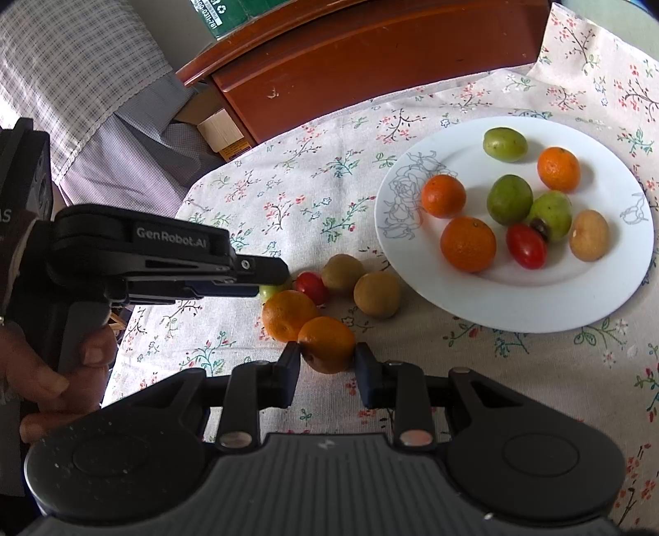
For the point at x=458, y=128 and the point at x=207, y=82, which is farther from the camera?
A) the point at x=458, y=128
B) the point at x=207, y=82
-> B
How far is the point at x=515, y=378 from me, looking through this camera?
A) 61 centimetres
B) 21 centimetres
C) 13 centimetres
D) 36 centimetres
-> C
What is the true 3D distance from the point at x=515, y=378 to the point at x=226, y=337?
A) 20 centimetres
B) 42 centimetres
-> A
